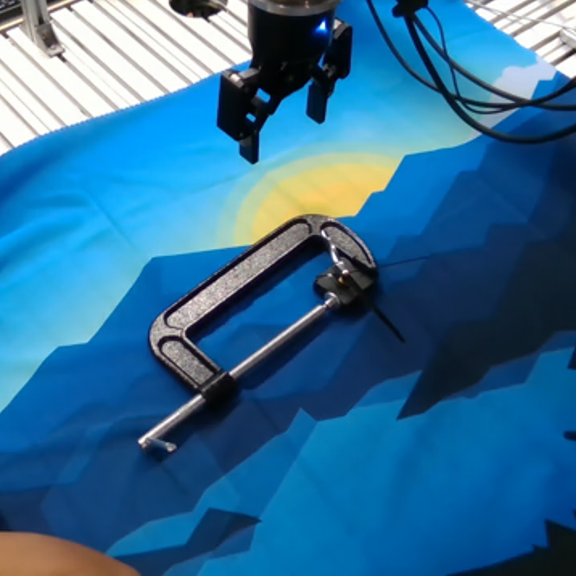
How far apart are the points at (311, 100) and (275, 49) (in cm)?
13.0
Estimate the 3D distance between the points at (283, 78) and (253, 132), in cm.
5.9
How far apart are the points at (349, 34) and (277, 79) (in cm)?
8.9
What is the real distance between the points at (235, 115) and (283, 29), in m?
0.085
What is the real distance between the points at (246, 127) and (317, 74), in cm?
8.3
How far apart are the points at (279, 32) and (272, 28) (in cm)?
0.7
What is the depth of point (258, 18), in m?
0.620
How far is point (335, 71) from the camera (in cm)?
72.7
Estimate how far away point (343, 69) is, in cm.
72.3
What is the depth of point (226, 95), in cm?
65.5
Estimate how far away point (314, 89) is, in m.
0.739
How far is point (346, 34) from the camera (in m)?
0.690
